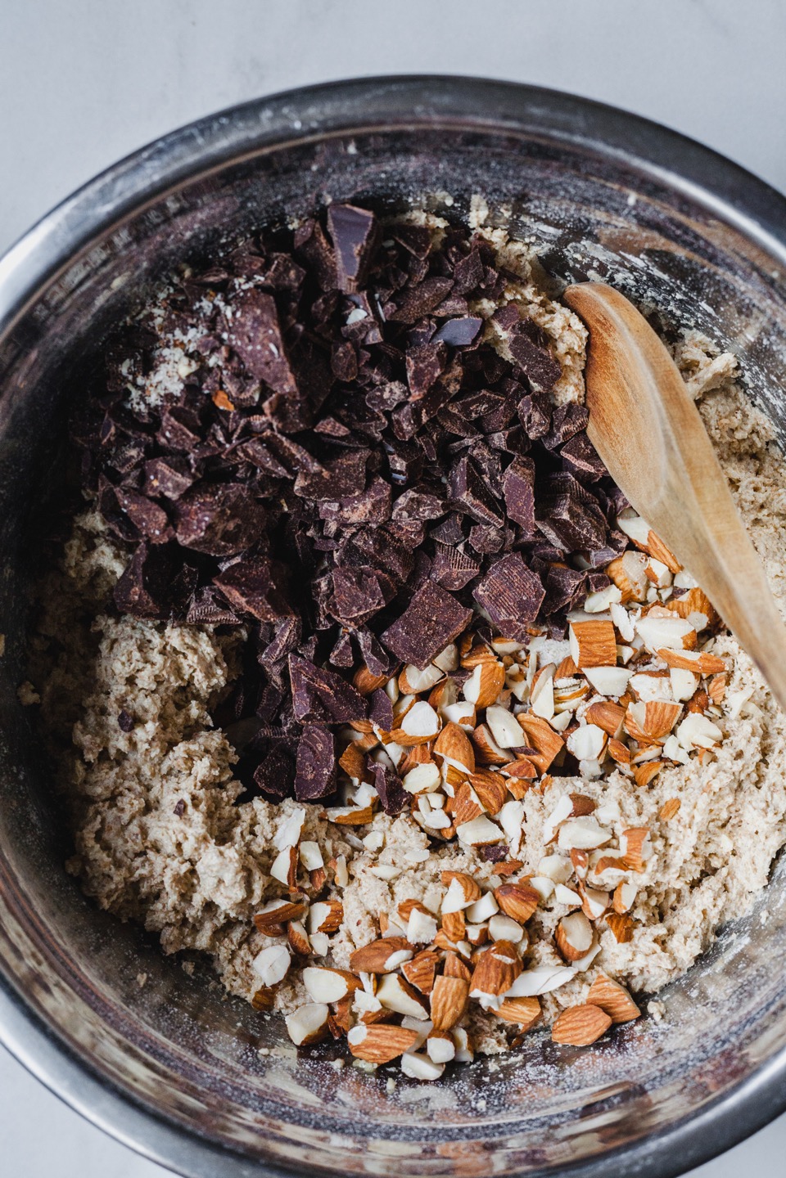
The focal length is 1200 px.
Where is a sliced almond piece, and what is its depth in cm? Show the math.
Location: (380, 1041)
Edge pixels: (348, 1043), (416, 1039)
Size in the image = √((416 − 348)² + (1043 − 1039)²) = 68 px
Physical size ≈ 1.9 cm
Depth = focal length × physical size / size in the image = 1200 × 1.9 / 68 = 33.5 cm
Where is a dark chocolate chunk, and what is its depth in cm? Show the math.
Location: (260, 339)
Edge pixels: (241, 291), (281, 393)
Size in the image = √((281 − 241)² + (393 − 291)²) = 110 px
Physical size ≈ 2.8 cm
Depth = focal length × physical size / size in the image = 1200 × 2.8 / 110 = 30.5 cm
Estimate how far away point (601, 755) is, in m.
0.364
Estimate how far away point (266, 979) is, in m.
0.347
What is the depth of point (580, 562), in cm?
37.0
